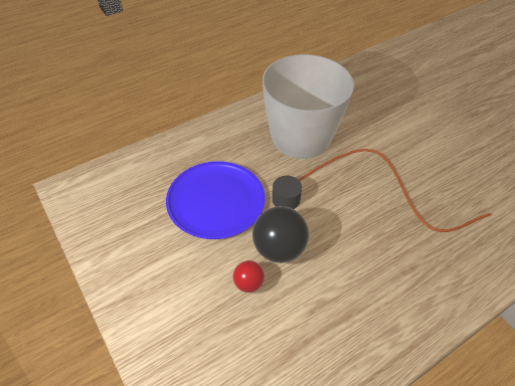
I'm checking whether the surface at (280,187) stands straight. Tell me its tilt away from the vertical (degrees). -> 89
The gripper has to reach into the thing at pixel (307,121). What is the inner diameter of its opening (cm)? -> 13
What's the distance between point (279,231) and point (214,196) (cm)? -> 15
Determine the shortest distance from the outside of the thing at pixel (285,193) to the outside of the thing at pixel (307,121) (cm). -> 6
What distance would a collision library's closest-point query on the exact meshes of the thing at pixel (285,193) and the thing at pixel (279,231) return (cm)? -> 3
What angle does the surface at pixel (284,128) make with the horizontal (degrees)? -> 81
